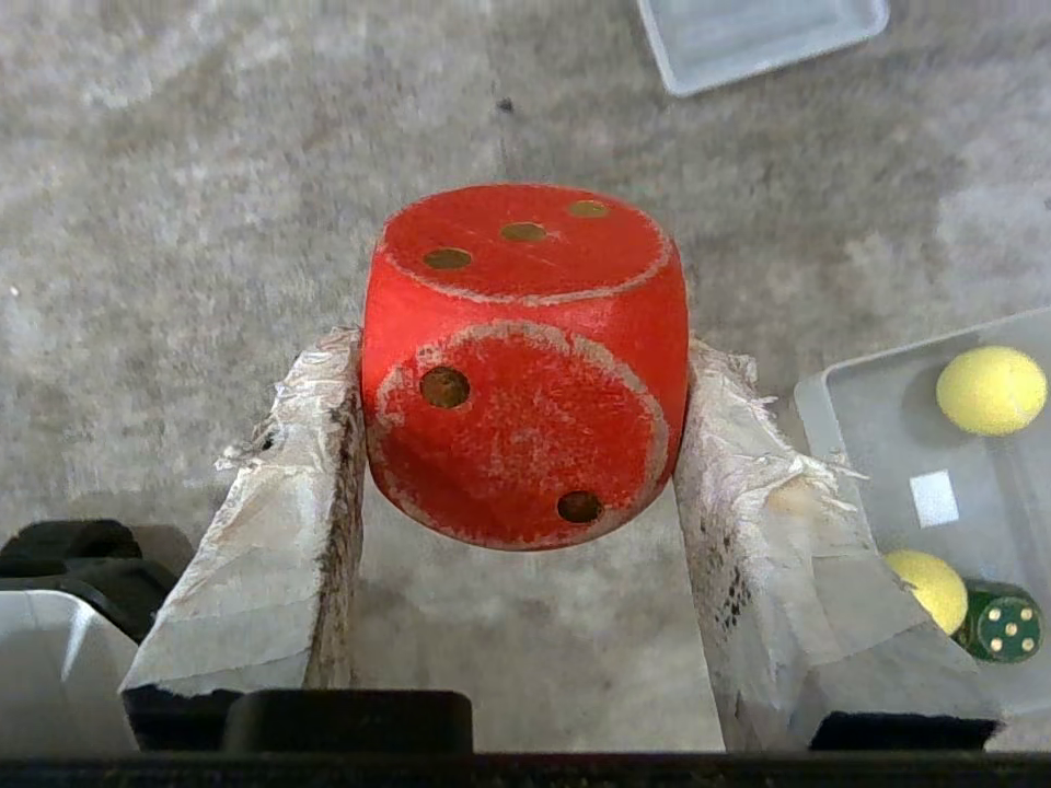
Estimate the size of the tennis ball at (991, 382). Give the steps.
Actual size ≈ 6.6 cm
Opposite edges: (991, 346), (991, 436)
Size in the image = 436 - 346 = 90 px
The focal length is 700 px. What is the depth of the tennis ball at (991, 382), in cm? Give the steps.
Distance from the camera = focal length · actual size / size in the image = 700 · 6.6 / 90 = 51.3 cm
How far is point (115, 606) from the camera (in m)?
0.35
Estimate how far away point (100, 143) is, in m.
0.61
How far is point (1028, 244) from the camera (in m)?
0.56
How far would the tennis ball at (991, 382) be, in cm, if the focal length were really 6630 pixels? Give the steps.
Distance from the camera = focal length · actual size / size in the image = 6630 · 6.6 / 90 = 486.2 cm
